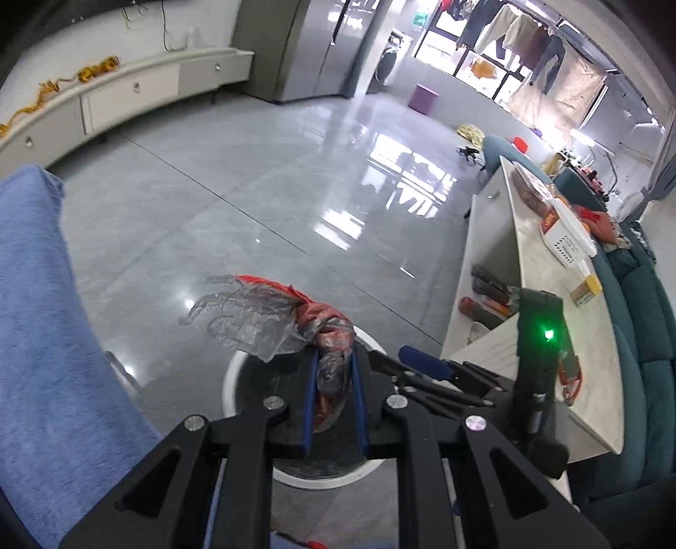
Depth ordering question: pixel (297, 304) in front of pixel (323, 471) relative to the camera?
yes

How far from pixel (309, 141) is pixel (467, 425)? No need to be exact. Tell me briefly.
Just about 1468mm.

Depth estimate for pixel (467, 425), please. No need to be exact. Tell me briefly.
Looks like 61mm.

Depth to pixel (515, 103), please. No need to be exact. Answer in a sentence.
It's roughly 2196mm from the lens.

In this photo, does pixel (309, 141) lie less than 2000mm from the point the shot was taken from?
yes

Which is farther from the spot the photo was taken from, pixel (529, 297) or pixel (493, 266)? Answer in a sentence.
The farther one is pixel (493, 266).

